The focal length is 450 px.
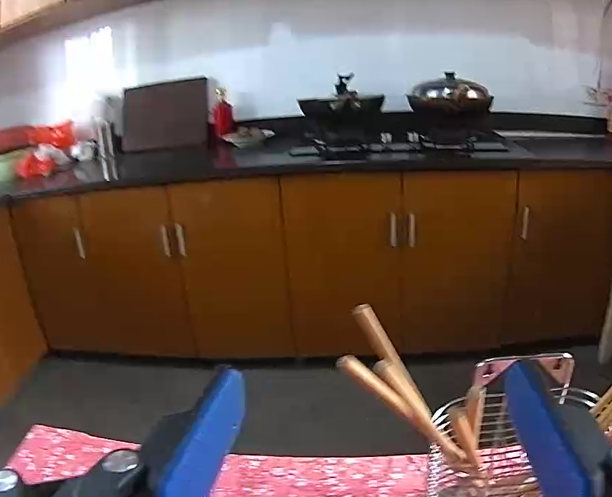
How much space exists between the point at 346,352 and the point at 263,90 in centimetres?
114.4

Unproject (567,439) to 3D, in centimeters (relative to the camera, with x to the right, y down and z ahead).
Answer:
(5.3, 4.0, 7.6)

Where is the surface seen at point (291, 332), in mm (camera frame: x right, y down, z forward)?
(-56, 300, 1601)

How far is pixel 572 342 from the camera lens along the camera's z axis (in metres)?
1.542

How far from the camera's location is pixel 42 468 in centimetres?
42.9

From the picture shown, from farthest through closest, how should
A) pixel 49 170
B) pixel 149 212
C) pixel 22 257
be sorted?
pixel 49 170, pixel 22 257, pixel 149 212

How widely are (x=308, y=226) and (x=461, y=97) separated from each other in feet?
2.267

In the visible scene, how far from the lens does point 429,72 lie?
176.1 cm

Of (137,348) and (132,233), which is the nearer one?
(132,233)

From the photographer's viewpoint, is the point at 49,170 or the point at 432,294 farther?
the point at 49,170

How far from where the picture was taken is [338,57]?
1786 mm

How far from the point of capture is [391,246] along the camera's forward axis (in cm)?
144.0

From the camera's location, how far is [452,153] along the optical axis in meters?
1.397

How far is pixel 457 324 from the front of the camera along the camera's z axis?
1.532 meters

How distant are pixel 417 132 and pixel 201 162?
791mm

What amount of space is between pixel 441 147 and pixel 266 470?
50.16 inches

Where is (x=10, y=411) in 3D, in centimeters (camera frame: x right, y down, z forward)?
(-118.9, 61.7, 139.9)

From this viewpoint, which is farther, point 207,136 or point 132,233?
point 207,136

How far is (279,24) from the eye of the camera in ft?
5.780

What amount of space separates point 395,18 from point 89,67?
1462 millimetres

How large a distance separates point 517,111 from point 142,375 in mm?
1938

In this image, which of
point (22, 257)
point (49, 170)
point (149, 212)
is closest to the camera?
point (149, 212)

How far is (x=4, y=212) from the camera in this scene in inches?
60.25
